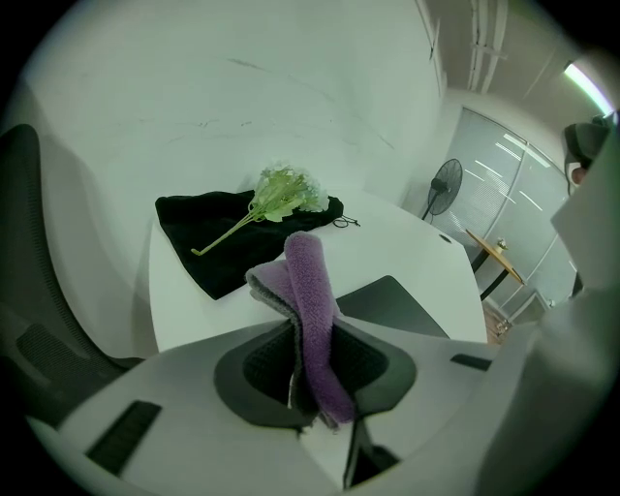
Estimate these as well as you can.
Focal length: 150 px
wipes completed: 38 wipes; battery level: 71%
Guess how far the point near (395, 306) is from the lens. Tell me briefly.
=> Roughly 15.8 centimeters from the viewpoint.
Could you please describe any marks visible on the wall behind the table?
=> The pale wall has a few faint, dark scuff marks and streaks on it.
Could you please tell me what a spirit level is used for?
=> A spirit level is used to check whether a surface is perfectly horizontal or vertical.
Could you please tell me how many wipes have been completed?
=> 38 wipes have been completed.
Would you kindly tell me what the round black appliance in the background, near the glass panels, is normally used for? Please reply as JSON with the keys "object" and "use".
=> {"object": "fan", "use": "moving air to cool a room"}
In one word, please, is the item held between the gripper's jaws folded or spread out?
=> Folded
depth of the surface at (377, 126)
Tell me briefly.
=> Looks like 55.4 centimeters.
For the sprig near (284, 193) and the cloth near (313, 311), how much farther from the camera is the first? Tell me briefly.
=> By about 17.9 centimeters.
